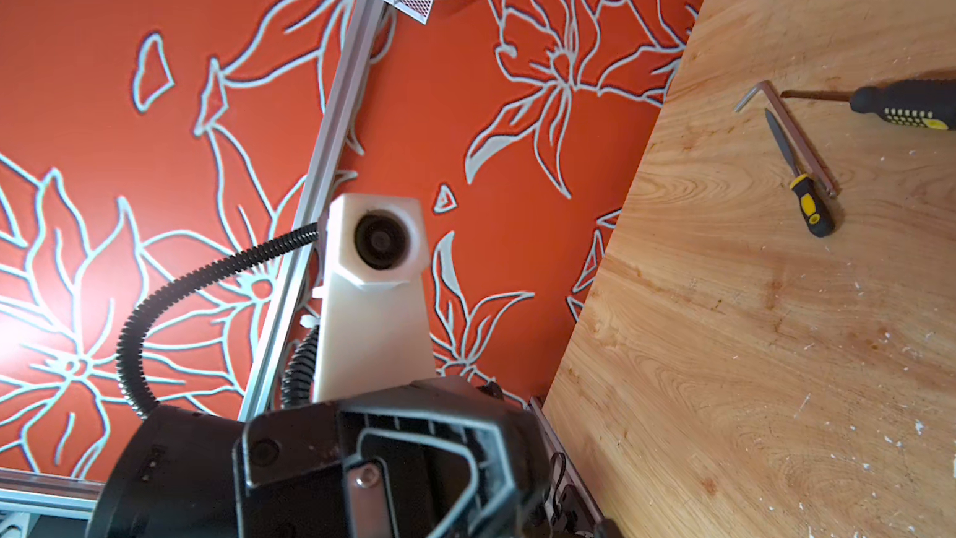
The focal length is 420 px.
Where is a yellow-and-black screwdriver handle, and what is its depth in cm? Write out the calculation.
Position in the image: (922, 103)
Endpoints: (920, 126), (921, 79)
Size in the image = √((921 - 920)² + (126 - 79)²) = 47 px
True size ≈ 3.0 cm
Depth = focal length × true size / size in the image = 420 × 3.0 / 47 = 26.8 cm
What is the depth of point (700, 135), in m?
0.53
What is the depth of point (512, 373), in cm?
73.6
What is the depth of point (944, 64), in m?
0.30
